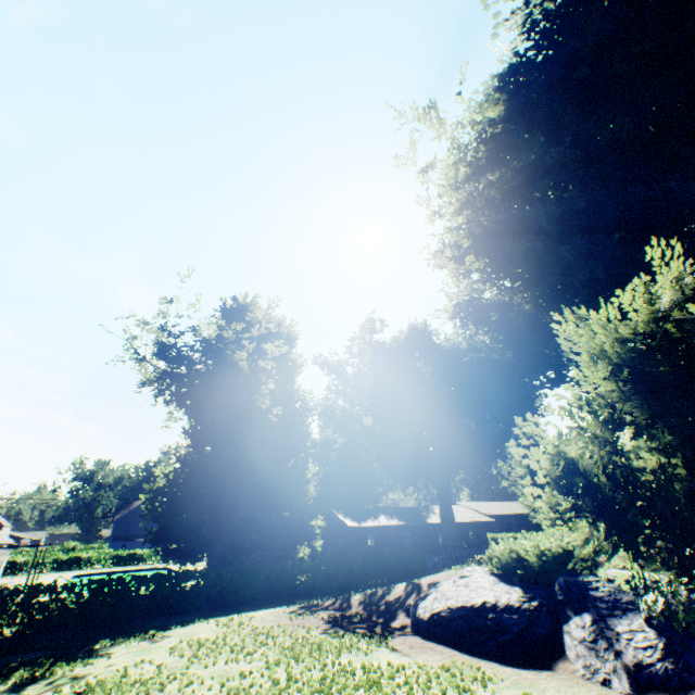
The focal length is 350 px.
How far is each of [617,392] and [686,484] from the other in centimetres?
96

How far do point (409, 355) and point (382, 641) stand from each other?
34912mm

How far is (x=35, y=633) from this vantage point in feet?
48.3

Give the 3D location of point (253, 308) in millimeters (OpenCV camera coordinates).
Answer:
(-9520, -3907, 35219)

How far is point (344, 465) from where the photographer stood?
4128 cm

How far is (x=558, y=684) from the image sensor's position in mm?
6004

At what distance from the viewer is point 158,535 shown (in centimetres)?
2359

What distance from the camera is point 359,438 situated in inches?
1650

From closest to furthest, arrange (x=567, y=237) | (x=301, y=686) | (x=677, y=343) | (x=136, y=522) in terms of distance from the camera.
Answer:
(x=677, y=343) < (x=301, y=686) < (x=567, y=237) < (x=136, y=522)

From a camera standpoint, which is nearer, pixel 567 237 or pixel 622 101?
pixel 622 101

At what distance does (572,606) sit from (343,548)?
27.9m

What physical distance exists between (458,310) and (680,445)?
29486 millimetres

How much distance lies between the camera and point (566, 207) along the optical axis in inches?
814

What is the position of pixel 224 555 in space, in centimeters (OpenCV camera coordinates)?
(-784, 1323, 2211)

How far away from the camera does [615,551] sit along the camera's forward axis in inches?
128

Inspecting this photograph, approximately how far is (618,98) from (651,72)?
1445 millimetres

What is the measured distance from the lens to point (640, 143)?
17.9 metres

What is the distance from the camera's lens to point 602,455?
3553mm

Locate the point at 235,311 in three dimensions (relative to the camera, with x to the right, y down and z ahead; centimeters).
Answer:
(-1016, -329, 3141)

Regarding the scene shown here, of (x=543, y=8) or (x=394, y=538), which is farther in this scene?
(x=394, y=538)

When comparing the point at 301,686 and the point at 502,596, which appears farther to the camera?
the point at 502,596

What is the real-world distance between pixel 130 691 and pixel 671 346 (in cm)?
1004

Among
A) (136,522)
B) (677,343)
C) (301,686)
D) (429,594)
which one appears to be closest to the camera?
(677,343)
